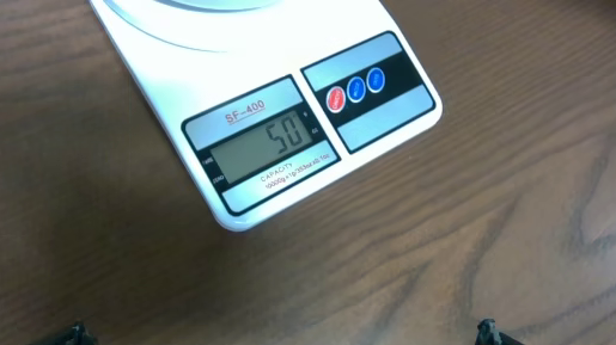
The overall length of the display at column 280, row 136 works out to 0.05 meters.
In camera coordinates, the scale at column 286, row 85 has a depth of 0.21 meters.
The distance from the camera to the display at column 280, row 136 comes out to 0.20 meters.
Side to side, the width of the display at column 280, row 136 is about 0.02 meters.
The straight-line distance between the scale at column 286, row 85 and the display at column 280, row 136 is 0.03 meters.
